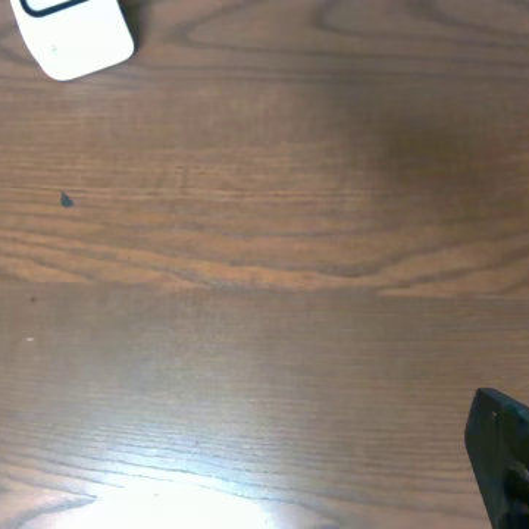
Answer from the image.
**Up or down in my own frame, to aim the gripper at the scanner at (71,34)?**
Up

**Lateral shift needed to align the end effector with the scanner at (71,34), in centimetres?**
13.0 centimetres left

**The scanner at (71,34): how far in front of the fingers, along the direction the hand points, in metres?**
Approx. 0.385 metres

